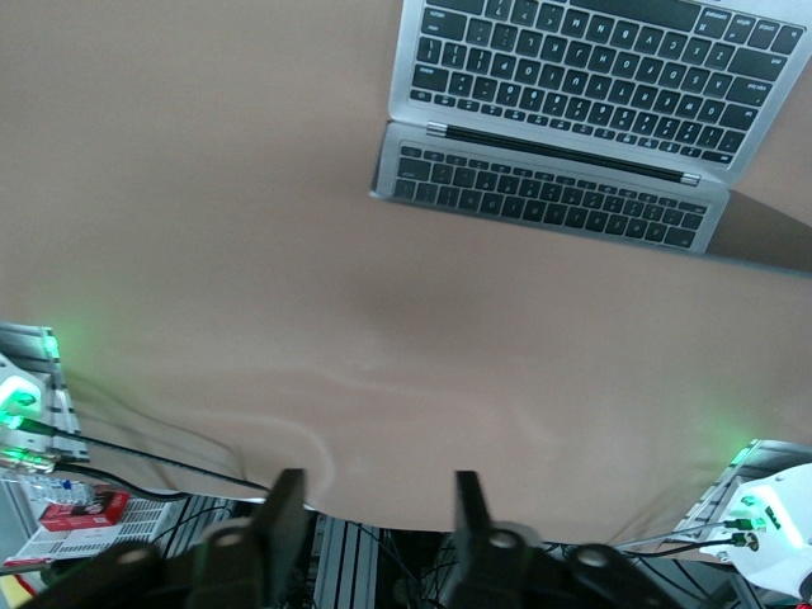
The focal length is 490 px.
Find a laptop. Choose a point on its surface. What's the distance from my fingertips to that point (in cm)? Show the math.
Where the fingertips would meet: pixel (379, 496), depth ≈ 16.4 cm
Laptop: pixel (607, 119), depth ≈ 39.0 cm
Ahead = object depth - fingertip depth = 39.0 - 16.4 = 22.6 cm
Right of the fingertips ≈ 16.8 cm
Down from the fingertips ≈ -21.4 cm
Straight-line distance = sqrt(ahead^2 + right^2 + down^2) = sqrt(22.6^2 + 16.8^2 + (-21.4)^2) = 35.4 cm
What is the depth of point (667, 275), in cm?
47.1
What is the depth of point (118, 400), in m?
0.57
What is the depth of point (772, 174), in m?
0.41
